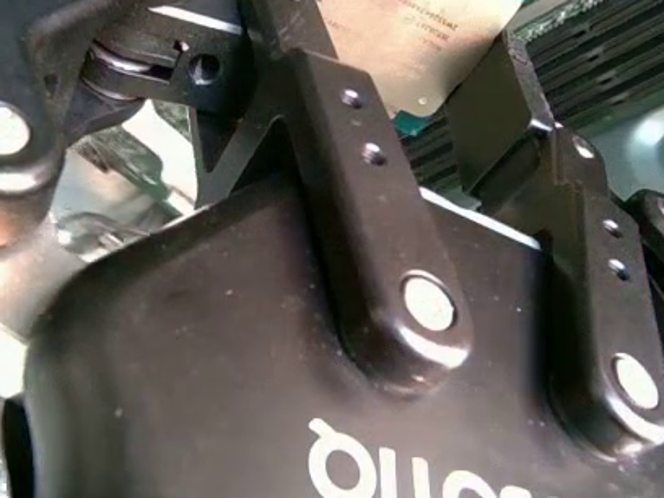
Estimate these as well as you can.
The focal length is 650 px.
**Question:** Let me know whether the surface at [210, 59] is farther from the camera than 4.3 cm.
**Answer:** Yes.

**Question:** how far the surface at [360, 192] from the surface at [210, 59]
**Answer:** About 4.8 cm.

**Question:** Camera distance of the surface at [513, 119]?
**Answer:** The surface at [513, 119] sits about 12.0 cm away.

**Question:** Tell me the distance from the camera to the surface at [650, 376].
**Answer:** It's 7.0 cm away.

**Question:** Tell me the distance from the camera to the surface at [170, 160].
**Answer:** Its depth is about 16.1 cm.

